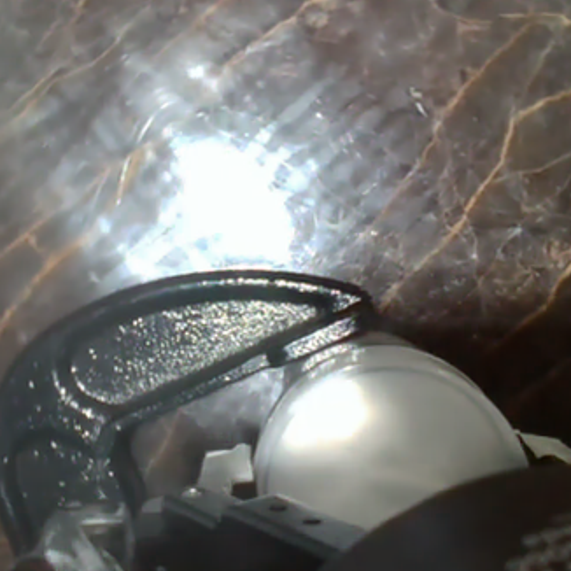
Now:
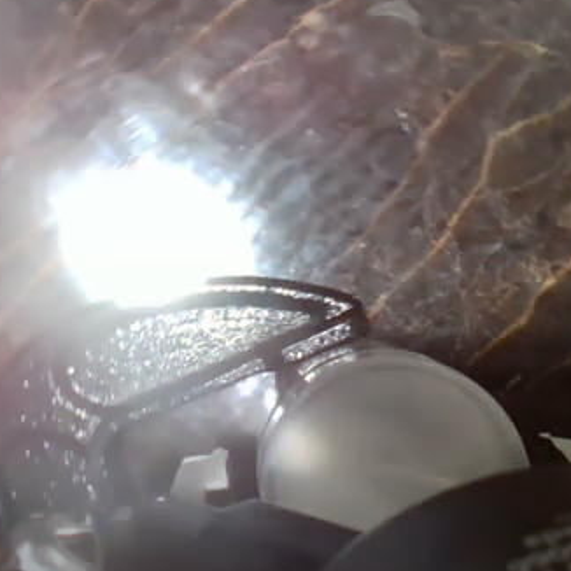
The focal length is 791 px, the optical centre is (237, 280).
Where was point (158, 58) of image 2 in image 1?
[162, 42]
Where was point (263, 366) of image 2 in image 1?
[268, 363]
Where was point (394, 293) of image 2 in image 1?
[407, 282]
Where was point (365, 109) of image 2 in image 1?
[377, 89]
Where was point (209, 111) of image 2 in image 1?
[213, 96]
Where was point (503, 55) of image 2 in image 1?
[526, 28]
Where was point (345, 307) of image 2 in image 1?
[353, 300]
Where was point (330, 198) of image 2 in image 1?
[339, 185]
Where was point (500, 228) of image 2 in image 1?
[519, 212]
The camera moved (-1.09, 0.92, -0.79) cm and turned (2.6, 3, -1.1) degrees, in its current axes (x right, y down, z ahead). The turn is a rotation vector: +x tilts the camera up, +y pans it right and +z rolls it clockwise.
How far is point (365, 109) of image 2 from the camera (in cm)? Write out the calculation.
Same point in image 1: (377, 89)
Lens distortion: small
Corrected for the turn = (377, 89) rotated by (-2.6, -3, 1.1) degrees = (337, 130)
Disparity in x = 337 - 365 = -28 px
Pixels from centre = 337 - 237 = 100 px
Depth = (focal length * move right - pixels from centre * move ahead) / disparity = (791 * (-1.09) - 100 * (-0.79)) / (-28) = (-862.19 - (-79)) / (-28) = -783.19 / (-28) = 28.0 cm
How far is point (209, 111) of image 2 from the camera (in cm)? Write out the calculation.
Same point in image 1: (213, 96)
Lens distortion: small
Corrected for the turn = (213, 96) rotated by (-2.6, -3, 1.1) degrees = (175, 132)
Disparity in x = 175 - 209 = -34 px
Pixels from centre = 175 - 237 = -62 px
Depth = (focal length * move right - pixels from centre * move ahead) / disparity = (791 * (-1.09) - (-62) * (-0.79)) / (-34) = (-862.19 - 48.98) / (-34) = -911.17 / (-34) = 26.8 cm
